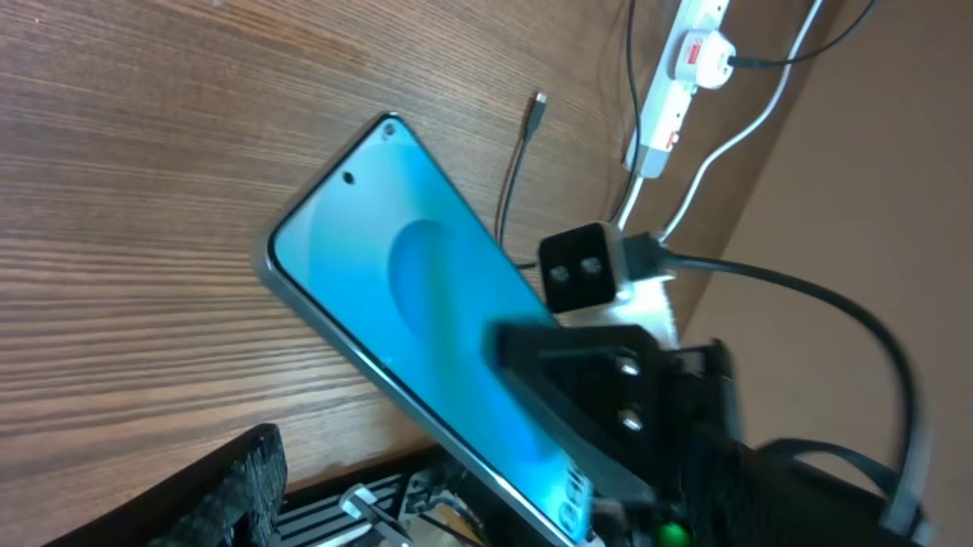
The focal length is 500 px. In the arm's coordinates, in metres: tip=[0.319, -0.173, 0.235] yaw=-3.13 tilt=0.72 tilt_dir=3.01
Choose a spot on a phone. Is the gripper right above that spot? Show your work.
Phone: pixel (380, 257)
Spot straight below the gripper: (369, 338)
Error right in the image ≈ 0.012 m
Error up in the image ≈ 0.014 m
Image right, in the arm's axes = (cos(yaw), sin(yaw)) = (cos(-3.13), sin(-3.13)) = (-1.000, -0.012)
Image up, in the arm's axes = (-sin(yaw), cos(yaw)) = (0.012, -1.000)
Move = error right · image right + error up · image up = 0.012 · (-1.000, -0.012) + 0.014 · (0.012, -1.000) = (-0.012, -0.014) m
Goal = tip + move = (0.319, -0.173) + (-0.012, -0.014) = (0.307, -0.187) m
Length of the move = √((-0.012)² + (-0.014)²) = 0.018 m
Lined up (within 0.02 m)? 0.018 < 0.02, so yes
